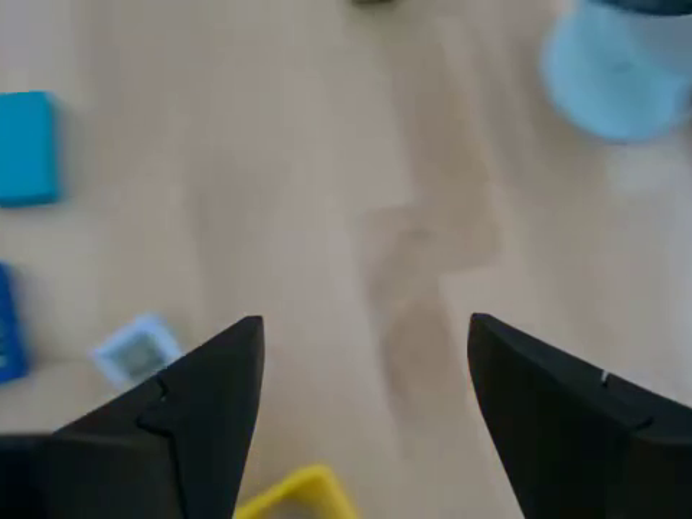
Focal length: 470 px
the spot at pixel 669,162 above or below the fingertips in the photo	above
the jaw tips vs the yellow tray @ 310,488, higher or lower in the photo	higher
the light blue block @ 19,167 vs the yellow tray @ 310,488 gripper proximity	the yellow tray
